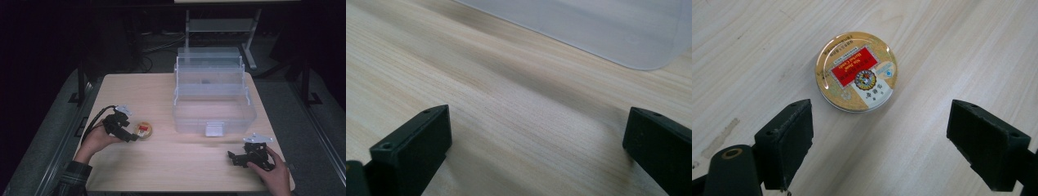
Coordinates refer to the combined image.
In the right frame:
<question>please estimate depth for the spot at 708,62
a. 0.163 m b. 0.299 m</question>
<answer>a</answer>
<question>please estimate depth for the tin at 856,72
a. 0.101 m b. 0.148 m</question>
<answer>b</answer>
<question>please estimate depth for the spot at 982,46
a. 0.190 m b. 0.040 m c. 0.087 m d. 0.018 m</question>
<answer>a</answer>
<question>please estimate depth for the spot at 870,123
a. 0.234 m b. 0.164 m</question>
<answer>b</answer>
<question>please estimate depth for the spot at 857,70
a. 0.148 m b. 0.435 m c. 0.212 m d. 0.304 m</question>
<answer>a</answer>
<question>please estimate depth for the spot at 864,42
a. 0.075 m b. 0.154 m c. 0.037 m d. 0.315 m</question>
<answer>b</answer>
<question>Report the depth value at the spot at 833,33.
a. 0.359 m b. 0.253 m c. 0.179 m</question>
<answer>c</answer>
